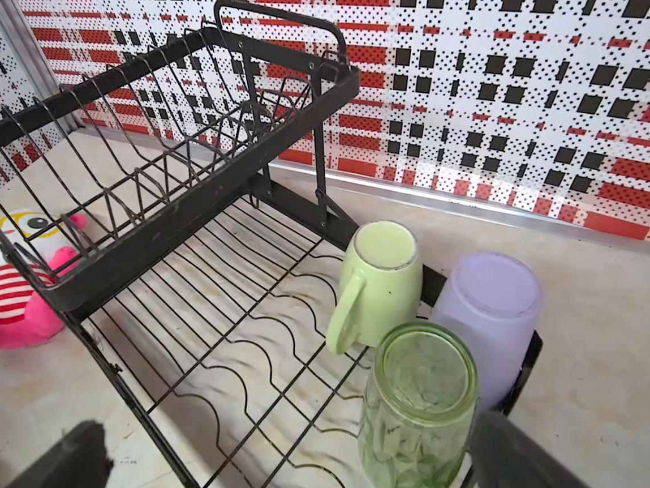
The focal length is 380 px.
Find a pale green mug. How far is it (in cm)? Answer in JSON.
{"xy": [382, 264], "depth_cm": 33.6}
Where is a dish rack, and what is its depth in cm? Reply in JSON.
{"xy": [193, 295], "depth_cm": 47.7}
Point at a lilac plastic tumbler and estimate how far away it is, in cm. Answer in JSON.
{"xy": [487, 307], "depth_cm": 26.8}
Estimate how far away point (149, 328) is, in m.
0.453
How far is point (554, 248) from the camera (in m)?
0.485
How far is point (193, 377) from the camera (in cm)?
40.7
